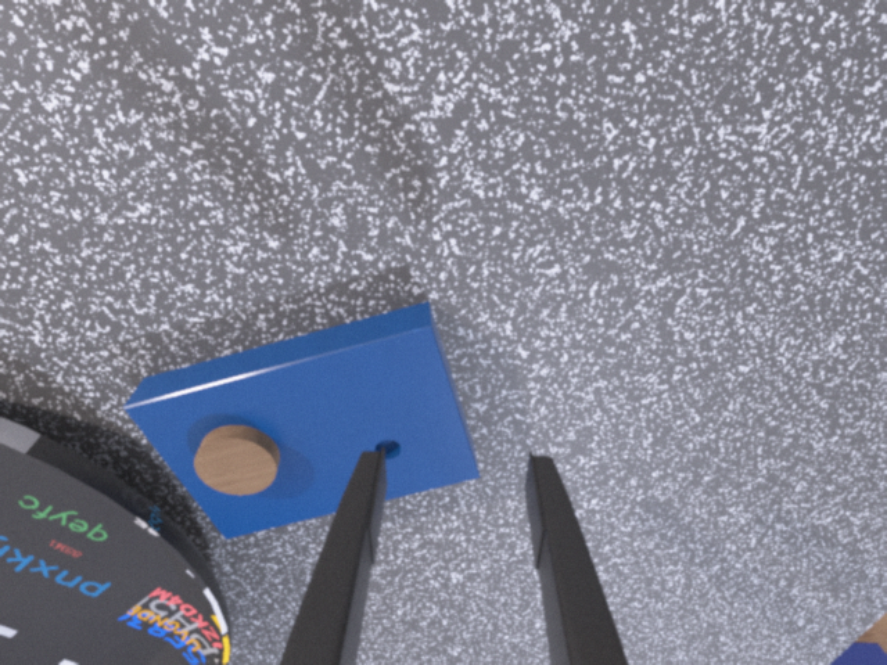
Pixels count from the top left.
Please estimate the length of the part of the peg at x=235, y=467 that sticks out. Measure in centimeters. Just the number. 0.6
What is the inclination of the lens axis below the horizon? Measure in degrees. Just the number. 59
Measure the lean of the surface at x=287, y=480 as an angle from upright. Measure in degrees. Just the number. 90
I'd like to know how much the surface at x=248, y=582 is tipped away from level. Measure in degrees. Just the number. 0
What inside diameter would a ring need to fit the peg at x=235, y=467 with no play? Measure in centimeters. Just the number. 2.6
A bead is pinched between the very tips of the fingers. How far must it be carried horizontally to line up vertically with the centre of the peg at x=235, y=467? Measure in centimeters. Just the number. 7.4
